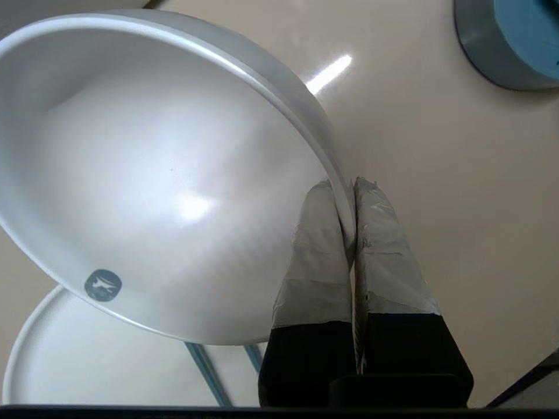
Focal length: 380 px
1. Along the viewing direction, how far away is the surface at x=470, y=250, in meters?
It's about 0.32 meters away.
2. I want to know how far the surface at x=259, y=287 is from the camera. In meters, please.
It's roughly 0.19 meters from the lens.
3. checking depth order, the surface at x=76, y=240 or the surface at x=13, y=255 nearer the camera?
The surface at x=76, y=240, I think.
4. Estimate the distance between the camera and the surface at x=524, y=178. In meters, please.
It's roughly 0.31 meters from the lens.
